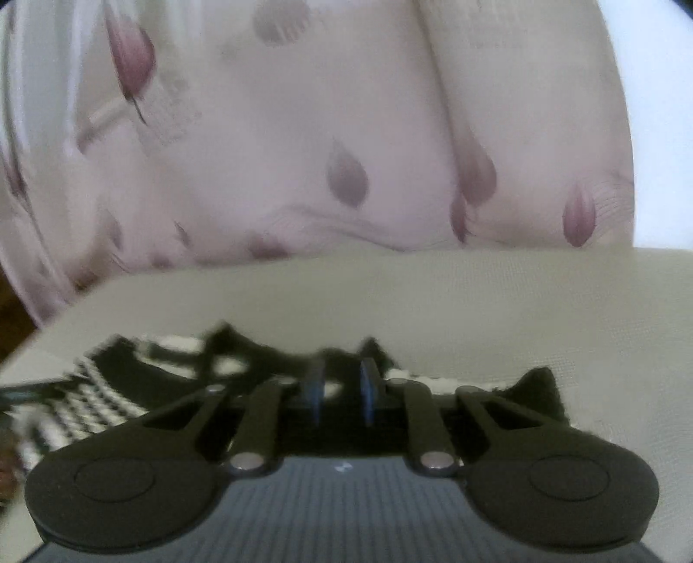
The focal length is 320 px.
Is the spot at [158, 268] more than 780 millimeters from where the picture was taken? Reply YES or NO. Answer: NO.
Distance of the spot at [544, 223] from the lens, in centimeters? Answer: About 35.0 centimeters.
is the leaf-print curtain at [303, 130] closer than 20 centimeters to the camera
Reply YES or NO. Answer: NO.
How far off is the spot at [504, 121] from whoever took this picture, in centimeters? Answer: About 28.9 centimeters.
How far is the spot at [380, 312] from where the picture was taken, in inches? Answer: About 12.6 inches.
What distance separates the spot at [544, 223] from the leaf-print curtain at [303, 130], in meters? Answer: About 0.330 meters.
